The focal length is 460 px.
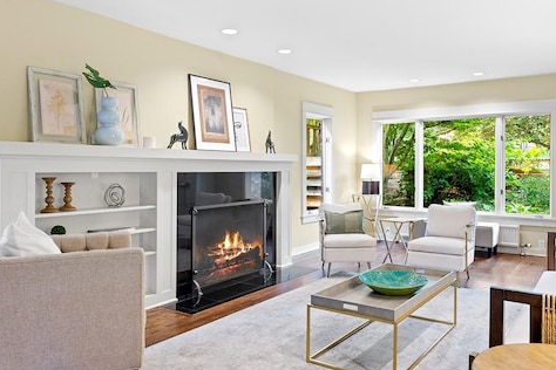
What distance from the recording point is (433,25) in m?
3.89

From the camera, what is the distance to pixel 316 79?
6.43 m

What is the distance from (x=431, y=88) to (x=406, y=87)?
1.23 feet

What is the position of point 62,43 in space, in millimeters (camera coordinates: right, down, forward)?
(-1670, -1106, 3674)

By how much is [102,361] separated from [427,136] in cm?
593

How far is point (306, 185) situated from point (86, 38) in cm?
357

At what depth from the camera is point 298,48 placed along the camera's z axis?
480 cm

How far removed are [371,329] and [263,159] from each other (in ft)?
7.85

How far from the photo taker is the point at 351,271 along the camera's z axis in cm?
518

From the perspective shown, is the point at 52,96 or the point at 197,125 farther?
the point at 197,125

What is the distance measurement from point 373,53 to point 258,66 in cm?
141

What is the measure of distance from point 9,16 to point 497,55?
464 centimetres

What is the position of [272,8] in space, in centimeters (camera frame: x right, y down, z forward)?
(-4, -141, 361)

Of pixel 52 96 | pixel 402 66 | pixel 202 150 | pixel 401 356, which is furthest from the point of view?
pixel 402 66

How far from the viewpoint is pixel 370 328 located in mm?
3364

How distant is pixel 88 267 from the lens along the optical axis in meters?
2.29

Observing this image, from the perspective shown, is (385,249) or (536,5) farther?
(385,249)

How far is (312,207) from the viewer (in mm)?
6669

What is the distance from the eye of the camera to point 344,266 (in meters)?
5.43

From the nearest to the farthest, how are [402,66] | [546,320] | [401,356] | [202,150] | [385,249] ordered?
[546,320] → [401,356] → [202,150] → [402,66] → [385,249]

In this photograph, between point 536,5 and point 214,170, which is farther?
point 214,170

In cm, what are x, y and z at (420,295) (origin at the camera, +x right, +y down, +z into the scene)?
(90, 70, 285)

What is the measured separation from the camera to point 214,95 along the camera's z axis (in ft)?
16.1
